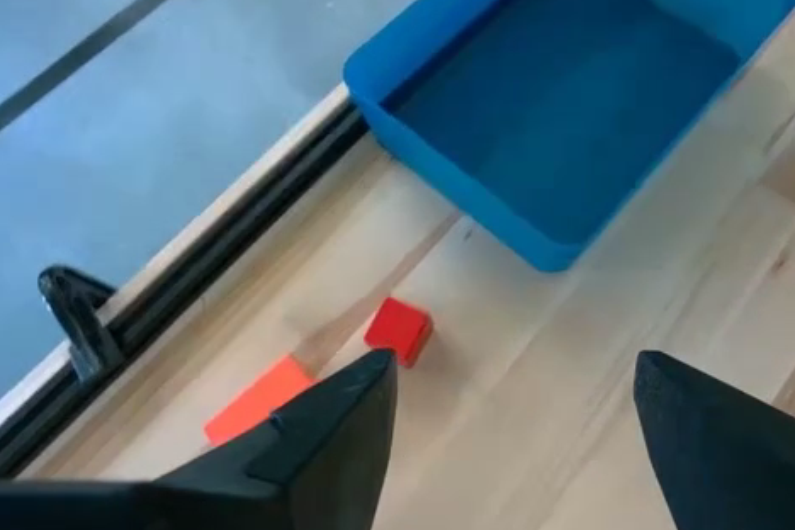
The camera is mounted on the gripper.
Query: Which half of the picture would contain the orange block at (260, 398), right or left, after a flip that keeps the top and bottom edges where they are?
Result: right
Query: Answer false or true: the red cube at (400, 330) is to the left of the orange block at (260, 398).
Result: false
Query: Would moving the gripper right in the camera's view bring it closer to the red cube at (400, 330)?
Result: no
